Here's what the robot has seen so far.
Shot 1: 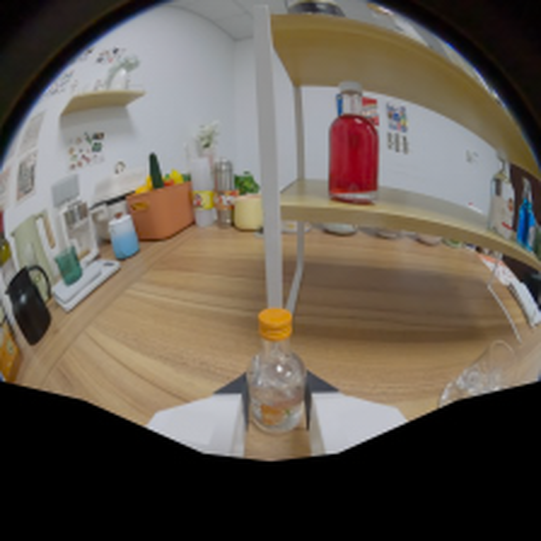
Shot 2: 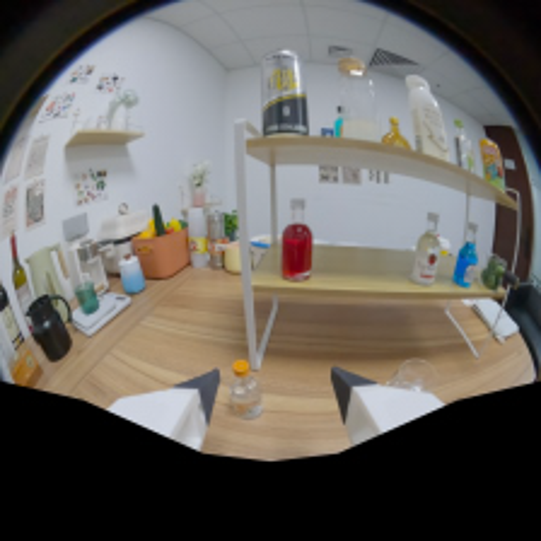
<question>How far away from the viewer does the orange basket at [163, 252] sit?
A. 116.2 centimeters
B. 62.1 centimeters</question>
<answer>B. 62.1 centimeters</answer>
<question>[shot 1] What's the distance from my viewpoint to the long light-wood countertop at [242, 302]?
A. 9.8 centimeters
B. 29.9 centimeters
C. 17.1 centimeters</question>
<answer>B. 29.9 centimeters</answer>
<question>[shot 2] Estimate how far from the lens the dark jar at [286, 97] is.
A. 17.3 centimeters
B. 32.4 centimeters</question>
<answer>A. 17.3 centimeters</answer>
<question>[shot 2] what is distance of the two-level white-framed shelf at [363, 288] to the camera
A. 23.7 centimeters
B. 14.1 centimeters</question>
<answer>A. 23.7 centimeters</answer>
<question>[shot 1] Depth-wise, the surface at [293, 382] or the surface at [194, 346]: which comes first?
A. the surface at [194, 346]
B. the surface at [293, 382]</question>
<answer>B. the surface at [293, 382]</answer>
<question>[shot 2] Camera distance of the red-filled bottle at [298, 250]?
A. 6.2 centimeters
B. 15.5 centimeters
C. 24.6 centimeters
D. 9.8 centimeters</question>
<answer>C. 24.6 centimeters</answer>
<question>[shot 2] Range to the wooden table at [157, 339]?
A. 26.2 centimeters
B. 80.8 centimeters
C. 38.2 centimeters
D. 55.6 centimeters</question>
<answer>C. 38.2 centimeters</answer>
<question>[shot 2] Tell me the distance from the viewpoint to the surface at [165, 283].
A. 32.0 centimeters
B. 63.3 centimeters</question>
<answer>B. 63.3 centimeters</answer>
